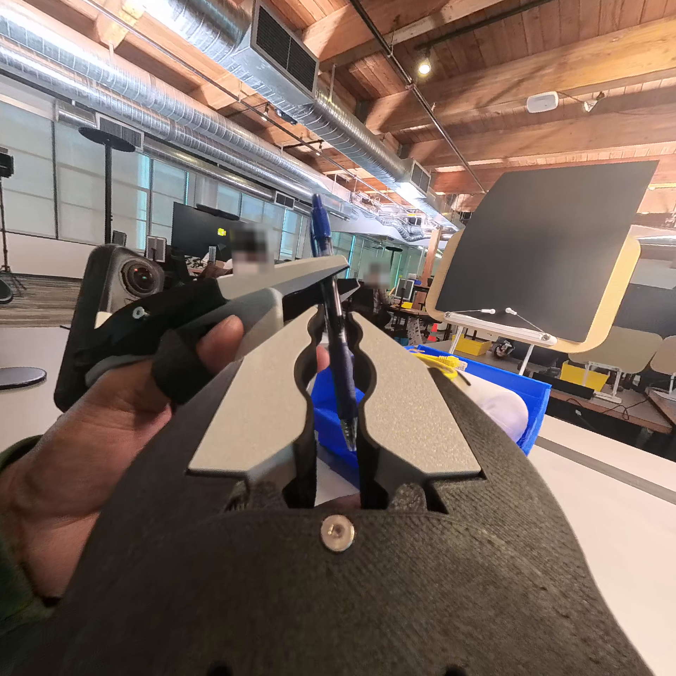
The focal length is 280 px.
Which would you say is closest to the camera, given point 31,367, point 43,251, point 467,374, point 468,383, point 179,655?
point 179,655

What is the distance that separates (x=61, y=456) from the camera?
122 mm

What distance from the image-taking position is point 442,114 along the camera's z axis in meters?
3.323

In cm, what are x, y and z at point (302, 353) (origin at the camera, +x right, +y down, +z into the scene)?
(-1.3, 0.6, 10.0)

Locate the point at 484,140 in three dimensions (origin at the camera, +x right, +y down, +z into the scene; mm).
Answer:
(2136, -2868, 4121)

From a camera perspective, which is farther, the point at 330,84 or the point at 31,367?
the point at 330,84

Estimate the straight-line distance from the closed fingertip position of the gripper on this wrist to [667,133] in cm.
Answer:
502.2

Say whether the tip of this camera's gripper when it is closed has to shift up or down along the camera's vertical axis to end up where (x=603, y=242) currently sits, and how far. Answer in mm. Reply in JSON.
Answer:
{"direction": "up", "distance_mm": 158}

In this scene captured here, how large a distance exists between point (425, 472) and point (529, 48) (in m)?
4.211

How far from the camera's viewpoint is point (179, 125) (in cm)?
438.7

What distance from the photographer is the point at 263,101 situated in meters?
4.135

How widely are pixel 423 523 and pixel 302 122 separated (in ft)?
12.543

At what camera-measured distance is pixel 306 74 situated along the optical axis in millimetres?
2485

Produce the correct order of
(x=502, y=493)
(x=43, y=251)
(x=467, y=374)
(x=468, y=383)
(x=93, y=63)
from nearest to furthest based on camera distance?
(x=502, y=493) < (x=468, y=383) < (x=467, y=374) < (x=93, y=63) < (x=43, y=251)

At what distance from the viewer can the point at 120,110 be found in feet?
12.782

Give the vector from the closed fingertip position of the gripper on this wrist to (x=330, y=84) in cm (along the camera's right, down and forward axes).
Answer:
(-7.7, -261.2, 278.6)

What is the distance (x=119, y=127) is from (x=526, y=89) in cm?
561.9

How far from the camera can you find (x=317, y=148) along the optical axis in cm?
493.6

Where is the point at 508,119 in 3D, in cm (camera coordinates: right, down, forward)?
(222.9, -285.9, 370.6)

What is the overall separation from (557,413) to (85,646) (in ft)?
6.242

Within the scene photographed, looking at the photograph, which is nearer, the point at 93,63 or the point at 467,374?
the point at 467,374

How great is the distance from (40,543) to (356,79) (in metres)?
4.729

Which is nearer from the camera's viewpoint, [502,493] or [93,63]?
[502,493]

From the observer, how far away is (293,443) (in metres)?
0.069

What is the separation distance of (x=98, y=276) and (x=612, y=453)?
71.4 centimetres

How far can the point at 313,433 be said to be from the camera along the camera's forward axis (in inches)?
3.03

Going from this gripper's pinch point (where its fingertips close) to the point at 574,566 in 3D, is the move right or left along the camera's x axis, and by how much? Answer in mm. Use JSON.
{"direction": "right", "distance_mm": 44}
